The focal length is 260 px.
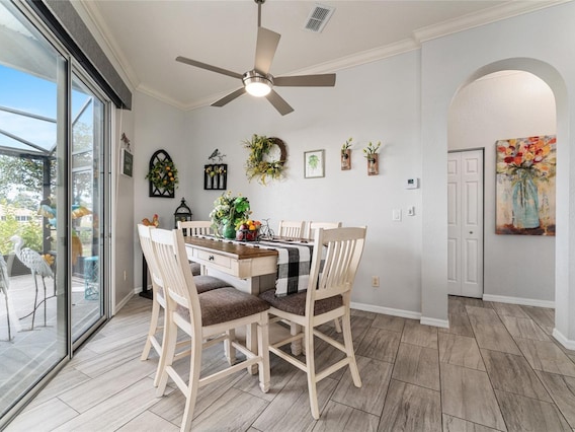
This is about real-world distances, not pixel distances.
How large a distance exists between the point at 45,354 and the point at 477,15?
425 cm

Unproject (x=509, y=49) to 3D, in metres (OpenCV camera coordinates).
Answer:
(1.91, -1.43, 2.24)

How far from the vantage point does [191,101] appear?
412 centimetres

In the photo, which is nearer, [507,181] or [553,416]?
[553,416]

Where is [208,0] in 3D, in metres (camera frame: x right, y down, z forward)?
(-0.64, -1.74, 2.15)

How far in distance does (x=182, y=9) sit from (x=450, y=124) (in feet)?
10.9

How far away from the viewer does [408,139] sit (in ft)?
8.89

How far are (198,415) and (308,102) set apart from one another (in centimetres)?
318

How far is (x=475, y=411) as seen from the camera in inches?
55.9

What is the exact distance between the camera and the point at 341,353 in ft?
6.60

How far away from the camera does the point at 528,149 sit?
3.07 meters

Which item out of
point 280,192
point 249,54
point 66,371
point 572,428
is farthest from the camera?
point 280,192

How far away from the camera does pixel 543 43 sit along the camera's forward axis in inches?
84.2

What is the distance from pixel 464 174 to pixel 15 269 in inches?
171

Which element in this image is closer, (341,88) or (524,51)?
(524,51)

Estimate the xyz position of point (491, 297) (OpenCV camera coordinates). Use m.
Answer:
(2.52, 1.01, 3.22)

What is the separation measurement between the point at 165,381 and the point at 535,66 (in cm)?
369

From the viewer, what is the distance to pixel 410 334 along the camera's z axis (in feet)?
7.70

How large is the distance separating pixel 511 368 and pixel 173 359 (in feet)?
7.38

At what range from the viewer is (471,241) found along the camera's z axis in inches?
132

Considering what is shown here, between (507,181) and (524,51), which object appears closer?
(524,51)

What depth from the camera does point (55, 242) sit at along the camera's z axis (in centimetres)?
184

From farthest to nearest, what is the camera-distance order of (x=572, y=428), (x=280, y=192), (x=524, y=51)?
(x=280, y=192) > (x=524, y=51) > (x=572, y=428)
